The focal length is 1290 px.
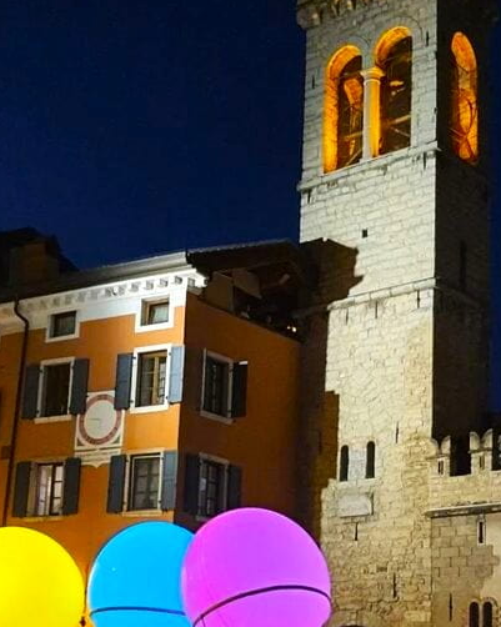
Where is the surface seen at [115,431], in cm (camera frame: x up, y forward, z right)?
(-278, 3034, -318)

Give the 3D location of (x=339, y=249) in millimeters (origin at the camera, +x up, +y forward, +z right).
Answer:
(1684, 34742, 2351)

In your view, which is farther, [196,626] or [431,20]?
[431,20]

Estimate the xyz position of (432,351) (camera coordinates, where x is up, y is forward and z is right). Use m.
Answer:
(-0.95, 31.92, 4.48)

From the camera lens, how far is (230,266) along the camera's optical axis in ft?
107

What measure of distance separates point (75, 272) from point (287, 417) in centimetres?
662

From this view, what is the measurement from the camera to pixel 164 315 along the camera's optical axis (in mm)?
30352

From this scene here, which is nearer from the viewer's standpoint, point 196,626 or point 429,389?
point 196,626

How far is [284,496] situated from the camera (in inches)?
1303

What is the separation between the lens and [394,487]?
31.8m

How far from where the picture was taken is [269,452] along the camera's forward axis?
32700 millimetres

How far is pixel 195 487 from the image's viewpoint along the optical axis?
29.8 m

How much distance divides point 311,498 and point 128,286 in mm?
7354

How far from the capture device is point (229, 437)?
31.2 meters

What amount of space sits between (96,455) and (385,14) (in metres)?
15.0

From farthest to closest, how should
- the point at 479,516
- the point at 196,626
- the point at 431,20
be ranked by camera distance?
the point at 431,20 → the point at 479,516 → the point at 196,626

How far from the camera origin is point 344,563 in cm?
3200

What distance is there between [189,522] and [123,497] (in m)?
1.65

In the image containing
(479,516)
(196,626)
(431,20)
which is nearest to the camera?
(196,626)

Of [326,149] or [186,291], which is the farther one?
[326,149]

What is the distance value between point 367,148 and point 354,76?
3004mm

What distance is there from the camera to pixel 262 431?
32.6 m

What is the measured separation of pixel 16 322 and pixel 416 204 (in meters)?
10.6
